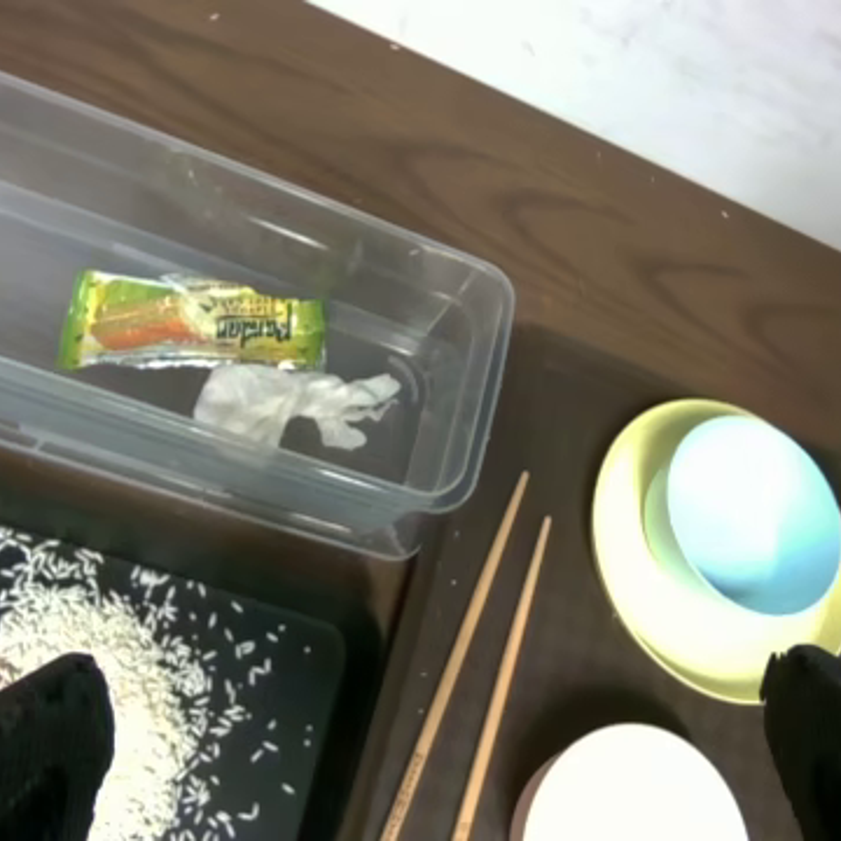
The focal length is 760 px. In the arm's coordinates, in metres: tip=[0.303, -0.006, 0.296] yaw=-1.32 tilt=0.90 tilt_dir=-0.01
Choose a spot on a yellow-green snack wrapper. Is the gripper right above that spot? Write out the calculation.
Yellow-green snack wrapper: at (176, 318)
Going straight down, the gripper lands at: (229, 729)
Error right in the image: about -0.052 m
Error up in the image: about 0.204 m
Image right, in the arm's axes = (cos(yaw), sin(yaw)) = (cos(-1.32), sin(-1.32)) = (0.248, -0.969)
Image up, in the arm's axes = (-sin(yaw), cos(yaw)) = (0.969, 0.248)
Move = error right * image right + error up * image up = -0.052 * (0.248, -0.969) + 0.204 * (0.969, 0.248) = (0.185, 0.101) m
New position = tip + move = (0.303, -0.006) + (0.185, 0.101) = (0.488, 0.095) m
Distance to move = sqrt(0.185^2 + 0.101^2) = 0.211 m
Lined up (within 0.02 m)? 0.211 >= 0.02, so no
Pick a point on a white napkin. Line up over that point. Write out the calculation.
White napkin: at (253, 398)
Going straight down, the gripper lands at: (229, 729)
Error right in the image: about -0.008 m, after correcting for the viewing angle (in raw pixels, the point is right of the landing spot)
Error up in the image: about 0.158 m
Image right, in the arm's axes = (cos(yaw), sin(yaw)) = (cos(-1.32), sin(-1.32)) = (0.248, -0.969)
Image up, in the arm's axes = (-sin(yaw), cos(yaw)) = (0.969, 0.248)
Move = error right * image right + error up * image up = -0.008 * (0.248, -0.969) + 0.158 * (0.969, 0.248) = (0.151, 0.047) m
New position = tip + move = (0.303, -0.006) + (0.151, 0.047) = (0.454, 0.041) m
Distance to move = sqrt(0.151^2 + 0.047^2) = 0.158 m
Lined up before moving (within 0.02 m)? 0.158 >= 0.02, so no
